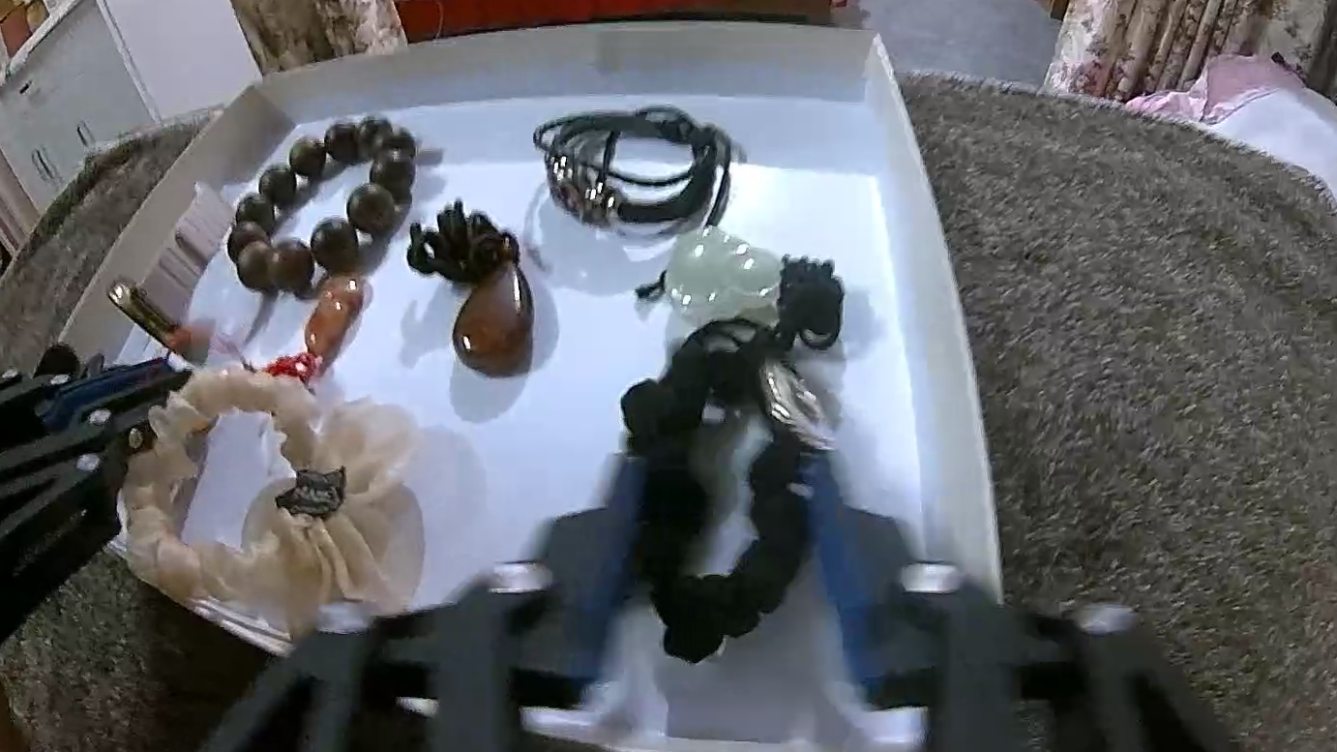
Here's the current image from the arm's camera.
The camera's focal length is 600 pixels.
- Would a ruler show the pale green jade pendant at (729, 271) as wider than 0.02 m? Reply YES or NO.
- YES.
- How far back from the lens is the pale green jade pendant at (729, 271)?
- I'd say 17.1 cm.
